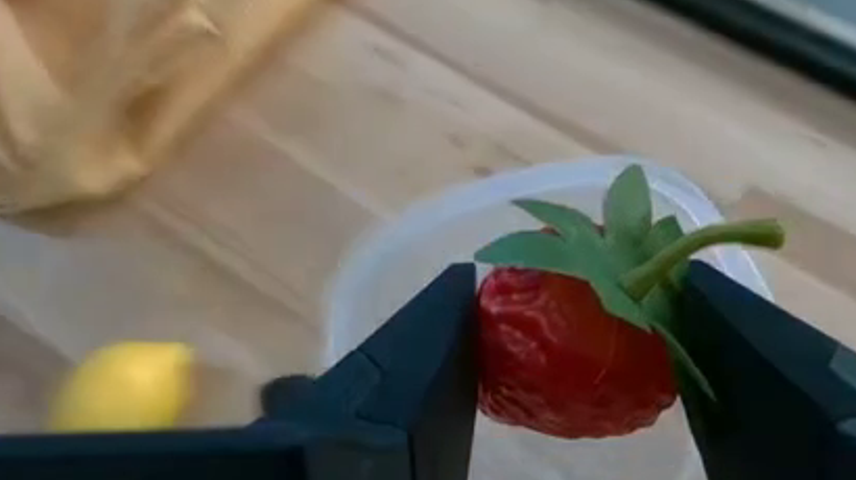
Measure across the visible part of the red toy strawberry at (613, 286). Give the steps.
True size ≈ 3.9 cm
Endpoints: (553, 435), (649, 199)
Size in pixels = sqrt((649 - 553)^2 + (435 - 199)^2) = 255 px
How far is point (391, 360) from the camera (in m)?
0.073
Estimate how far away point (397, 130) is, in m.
0.354
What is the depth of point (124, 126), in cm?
34.2
